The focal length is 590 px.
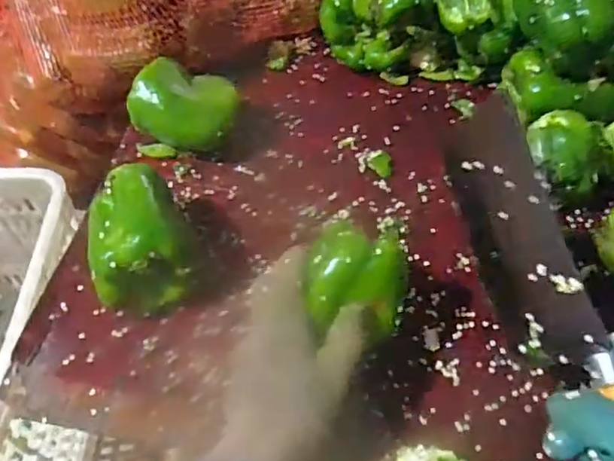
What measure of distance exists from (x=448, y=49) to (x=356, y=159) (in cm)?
16.7

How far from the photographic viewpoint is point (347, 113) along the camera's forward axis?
63.3 centimetres

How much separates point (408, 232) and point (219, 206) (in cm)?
18.1

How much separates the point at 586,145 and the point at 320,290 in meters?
0.280

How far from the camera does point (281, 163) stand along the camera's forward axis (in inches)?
23.40

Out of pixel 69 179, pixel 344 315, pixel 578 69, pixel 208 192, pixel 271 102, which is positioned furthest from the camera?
pixel 69 179

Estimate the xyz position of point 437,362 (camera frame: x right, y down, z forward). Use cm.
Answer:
(10.6, 10.7, 47.6)

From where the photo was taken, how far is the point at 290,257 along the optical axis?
431mm

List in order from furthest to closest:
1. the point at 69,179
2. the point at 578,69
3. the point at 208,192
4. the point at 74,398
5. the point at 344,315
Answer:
1. the point at 69,179
2. the point at 208,192
3. the point at 578,69
4. the point at 74,398
5. the point at 344,315

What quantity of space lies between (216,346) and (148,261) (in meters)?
0.094

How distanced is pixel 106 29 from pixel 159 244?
28.0 centimetres

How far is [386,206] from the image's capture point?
0.559 metres

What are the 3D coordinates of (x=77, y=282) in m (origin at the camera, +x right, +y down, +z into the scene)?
(-0.203, 0.046, 0.520)

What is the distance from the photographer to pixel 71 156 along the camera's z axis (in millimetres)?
862

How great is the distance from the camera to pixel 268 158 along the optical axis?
599 mm

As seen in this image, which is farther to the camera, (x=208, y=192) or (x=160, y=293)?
(x=208, y=192)

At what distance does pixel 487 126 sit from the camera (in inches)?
23.70

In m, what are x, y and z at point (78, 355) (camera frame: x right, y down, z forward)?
(-0.187, 0.102, 0.481)

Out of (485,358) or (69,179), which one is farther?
(69,179)

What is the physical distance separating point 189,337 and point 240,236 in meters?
0.107

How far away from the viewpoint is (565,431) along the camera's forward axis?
13.01 inches

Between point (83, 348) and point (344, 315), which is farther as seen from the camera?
point (83, 348)

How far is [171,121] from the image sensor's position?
568 mm
